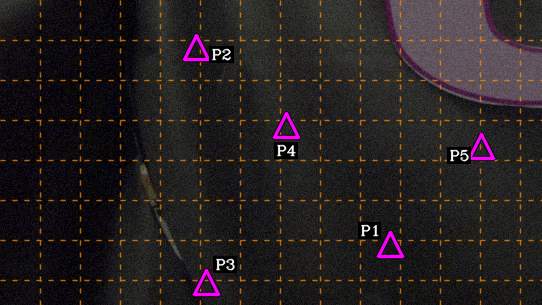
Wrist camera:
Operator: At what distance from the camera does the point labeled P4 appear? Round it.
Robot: 13 inches
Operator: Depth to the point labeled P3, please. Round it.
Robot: 14 inches
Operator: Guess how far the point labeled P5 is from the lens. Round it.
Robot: 10 inches
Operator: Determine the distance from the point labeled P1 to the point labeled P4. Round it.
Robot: 7 inches
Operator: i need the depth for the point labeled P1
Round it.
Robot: 13 inches
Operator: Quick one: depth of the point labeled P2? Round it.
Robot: 12 inches
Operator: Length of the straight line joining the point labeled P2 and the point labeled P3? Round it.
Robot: 11 inches
